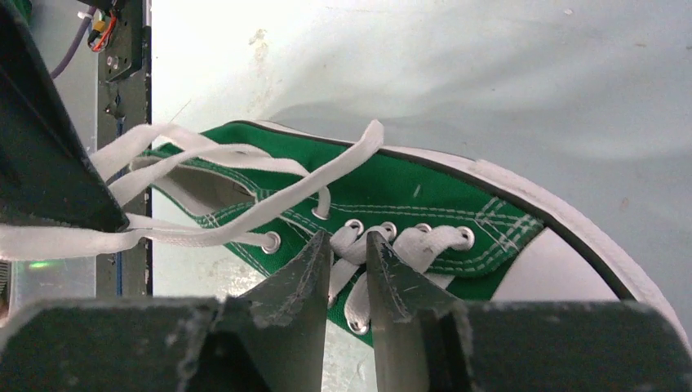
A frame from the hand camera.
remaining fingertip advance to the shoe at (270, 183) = 0.031 m.
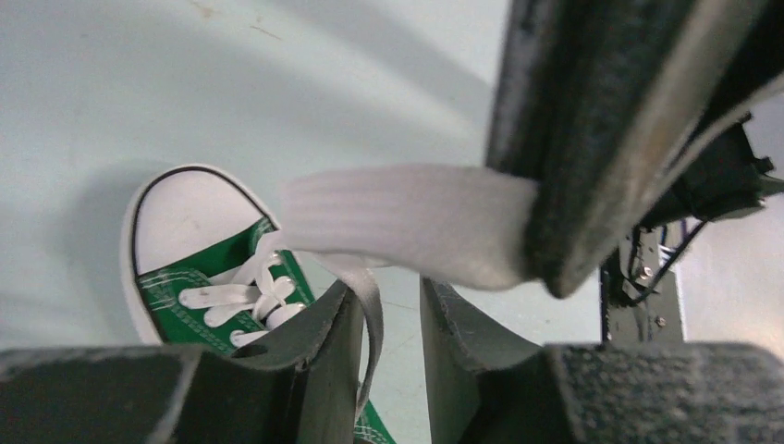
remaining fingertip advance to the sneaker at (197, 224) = 0.057 m.
